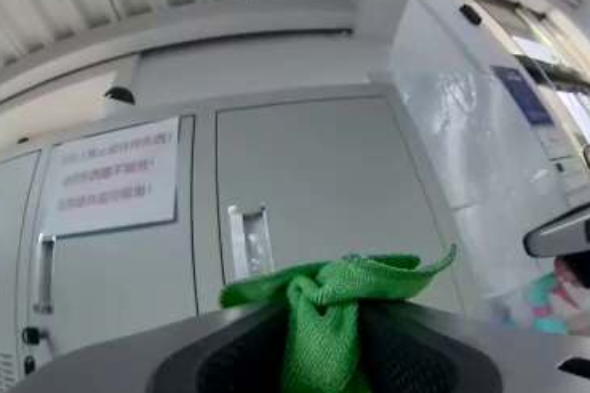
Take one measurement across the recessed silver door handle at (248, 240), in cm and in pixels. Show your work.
Actual size ~ 4.3 cm
Endpoints: (231, 243), (269, 238)
Size in the image = sqrt((269 - 231)**2 + (243 - 238)**2) = 38 px
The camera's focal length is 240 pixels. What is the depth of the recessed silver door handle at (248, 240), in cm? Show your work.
Distance = focal length * actual size / size in the image = 240 * 4.3 / 38 = 27.2 cm
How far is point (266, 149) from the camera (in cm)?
30.9
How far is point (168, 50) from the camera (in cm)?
101.7
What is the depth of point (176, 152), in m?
0.293
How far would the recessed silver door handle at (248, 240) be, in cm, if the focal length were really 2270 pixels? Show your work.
Distance = focal length * actual size / size in the image = 2270 * 4.3 / 38 = 256.9 cm
